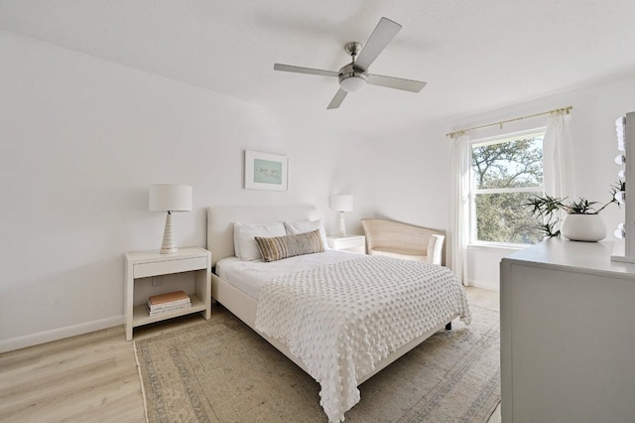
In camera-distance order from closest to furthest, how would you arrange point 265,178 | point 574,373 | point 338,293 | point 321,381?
point 574,373
point 321,381
point 338,293
point 265,178

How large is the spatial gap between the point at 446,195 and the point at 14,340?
4.91m

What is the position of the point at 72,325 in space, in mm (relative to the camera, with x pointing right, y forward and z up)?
(-2138, 2217, -993)

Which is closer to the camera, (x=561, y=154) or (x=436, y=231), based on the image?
(x=561, y=154)

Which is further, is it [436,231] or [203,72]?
[436,231]

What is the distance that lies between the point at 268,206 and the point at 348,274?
1.75m

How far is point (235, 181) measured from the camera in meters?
3.17

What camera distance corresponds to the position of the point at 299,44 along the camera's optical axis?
209 cm

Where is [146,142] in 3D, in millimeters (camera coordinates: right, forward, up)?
(-1728, 2561, 696)

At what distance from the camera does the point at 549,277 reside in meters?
0.78

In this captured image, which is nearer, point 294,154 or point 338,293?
point 338,293

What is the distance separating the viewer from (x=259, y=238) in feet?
8.99

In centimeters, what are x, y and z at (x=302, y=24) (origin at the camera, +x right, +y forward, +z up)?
(-11, 186, 137)

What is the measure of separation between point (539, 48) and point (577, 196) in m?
1.73

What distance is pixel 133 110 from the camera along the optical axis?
2.50 m

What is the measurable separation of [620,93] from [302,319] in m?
3.86

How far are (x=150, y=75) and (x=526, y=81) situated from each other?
3.93 metres

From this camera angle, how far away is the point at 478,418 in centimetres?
136

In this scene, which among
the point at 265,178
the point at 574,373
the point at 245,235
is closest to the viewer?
the point at 574,373

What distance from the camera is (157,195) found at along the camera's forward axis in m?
2.30

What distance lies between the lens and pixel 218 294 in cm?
257

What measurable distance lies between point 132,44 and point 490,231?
4.59 meters

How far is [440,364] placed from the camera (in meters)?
1.82
